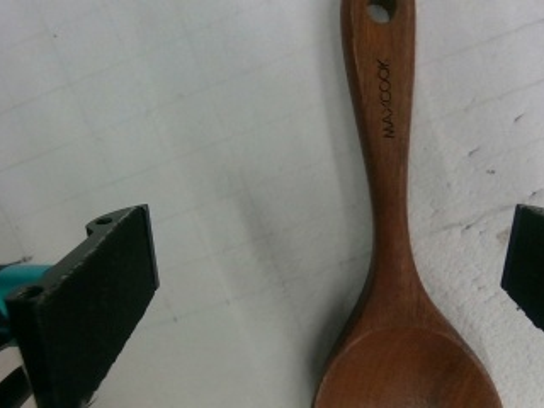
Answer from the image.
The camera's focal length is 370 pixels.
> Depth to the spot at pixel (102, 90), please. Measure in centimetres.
Around 13.8 centimetres.
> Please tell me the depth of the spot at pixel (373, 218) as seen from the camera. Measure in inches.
Depth: 5.0 inches.
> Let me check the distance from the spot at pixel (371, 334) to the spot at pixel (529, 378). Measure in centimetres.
I get 7.5 centimetres.
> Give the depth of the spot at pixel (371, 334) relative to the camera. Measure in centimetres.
I'd estimate 13.2 centimetres.
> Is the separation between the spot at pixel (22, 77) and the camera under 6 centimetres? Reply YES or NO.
NO.
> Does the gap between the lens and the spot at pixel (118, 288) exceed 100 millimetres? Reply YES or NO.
NO.
